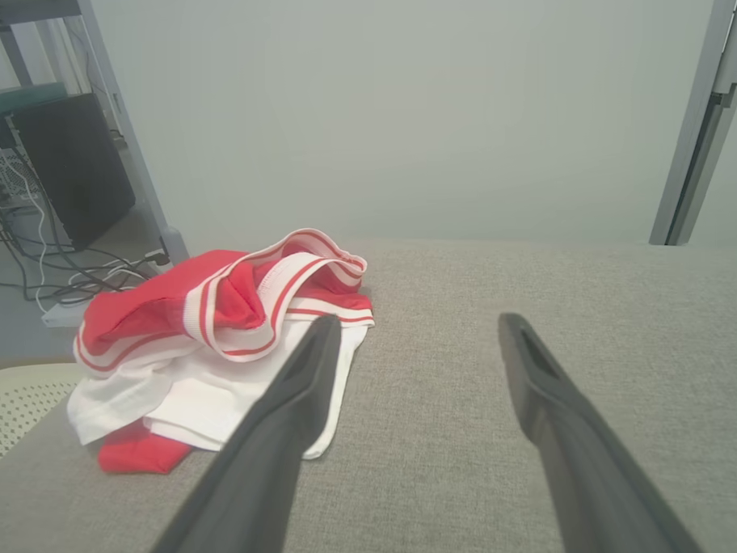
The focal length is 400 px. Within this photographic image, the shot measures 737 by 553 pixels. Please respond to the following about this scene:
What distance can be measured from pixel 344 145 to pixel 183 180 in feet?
1.09

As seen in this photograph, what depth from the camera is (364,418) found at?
22.3cm

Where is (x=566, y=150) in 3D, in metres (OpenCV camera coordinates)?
(0.312, -0.200, 0.598)

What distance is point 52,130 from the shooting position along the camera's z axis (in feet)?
4.29

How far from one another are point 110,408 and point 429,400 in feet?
0.57

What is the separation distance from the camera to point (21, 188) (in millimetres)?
1256

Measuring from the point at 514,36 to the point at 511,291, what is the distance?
43.0 cm

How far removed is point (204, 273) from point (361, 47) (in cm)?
49.3

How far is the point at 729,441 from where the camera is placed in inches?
6.68

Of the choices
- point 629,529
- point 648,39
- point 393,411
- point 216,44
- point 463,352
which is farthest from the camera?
point 216,44

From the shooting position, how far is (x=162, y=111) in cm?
74.8

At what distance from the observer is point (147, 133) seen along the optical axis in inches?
30.69

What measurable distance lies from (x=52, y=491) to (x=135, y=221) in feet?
5.18

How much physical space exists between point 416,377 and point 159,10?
28.36 inches

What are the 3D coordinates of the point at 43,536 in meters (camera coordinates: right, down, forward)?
(-0.159, 0.127, 0.201)

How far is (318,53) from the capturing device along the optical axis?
63.2 cm

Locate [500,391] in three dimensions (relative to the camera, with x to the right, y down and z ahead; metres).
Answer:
(0.077, 0.068, 0.222)

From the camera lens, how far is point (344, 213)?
2.481ft

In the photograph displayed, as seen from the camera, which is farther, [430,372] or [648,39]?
[648,39]

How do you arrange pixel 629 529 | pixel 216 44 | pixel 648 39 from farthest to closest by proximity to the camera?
pixel 216 44
pixel 648 39
pixel 629 529

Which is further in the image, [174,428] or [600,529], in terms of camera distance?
[174,428]

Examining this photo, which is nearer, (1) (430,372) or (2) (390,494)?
(2) (390,494)

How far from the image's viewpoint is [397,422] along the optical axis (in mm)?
216
